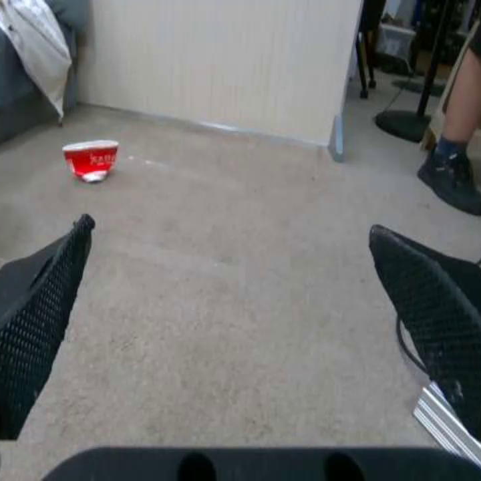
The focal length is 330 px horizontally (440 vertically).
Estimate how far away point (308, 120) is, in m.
1.35
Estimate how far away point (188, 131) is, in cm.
135.9
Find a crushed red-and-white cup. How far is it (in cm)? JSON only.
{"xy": [89, 159], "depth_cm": 95.4}
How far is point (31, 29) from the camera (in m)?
1.12
